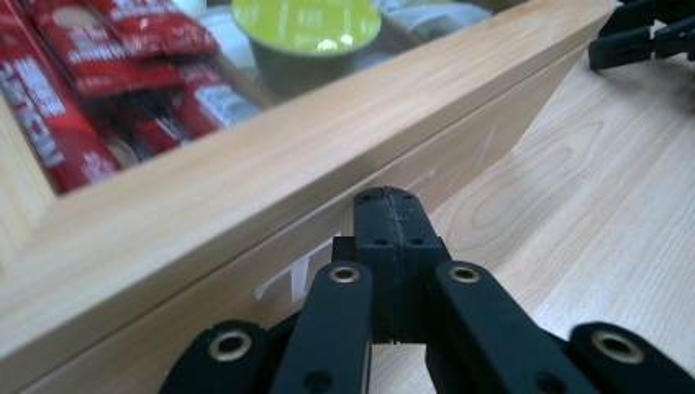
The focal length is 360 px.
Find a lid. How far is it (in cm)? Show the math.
Position in the image: (300, 27)
Edges: (241, 27), (379, 27)
Span in pixels = 379 - 241 = 138 px
True span ~ 4.8 cm
Depth = focal length * true span / span in pixels = 360 * 4.8 / 138 = 12.5 cm
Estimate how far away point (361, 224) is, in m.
0.082
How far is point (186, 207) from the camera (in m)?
0.068
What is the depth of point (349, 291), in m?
0.066
